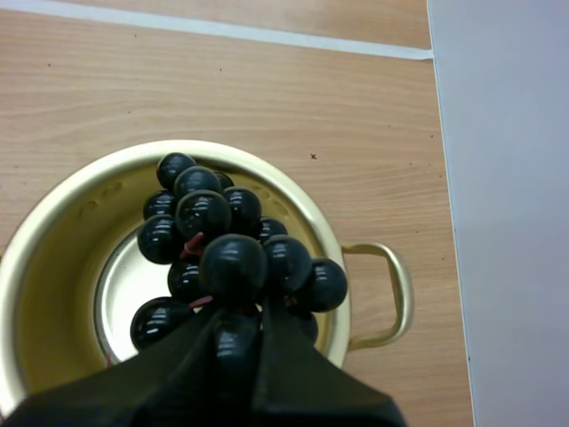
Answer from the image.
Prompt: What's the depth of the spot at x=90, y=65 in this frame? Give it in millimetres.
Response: Its depth is about 249 millimetres.

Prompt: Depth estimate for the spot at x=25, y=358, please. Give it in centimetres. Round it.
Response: The spot at x=25, y=358 sits about 15 centimetres away.

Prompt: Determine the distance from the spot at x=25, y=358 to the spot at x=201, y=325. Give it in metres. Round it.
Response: Approximately 0.11 metres.

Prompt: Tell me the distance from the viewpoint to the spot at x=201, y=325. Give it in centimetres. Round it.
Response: 9 centimetres, roughly.

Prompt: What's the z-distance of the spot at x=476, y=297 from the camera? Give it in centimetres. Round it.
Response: Its depth is about 26 centimetres.

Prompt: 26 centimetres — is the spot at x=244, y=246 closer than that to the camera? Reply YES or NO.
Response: YES

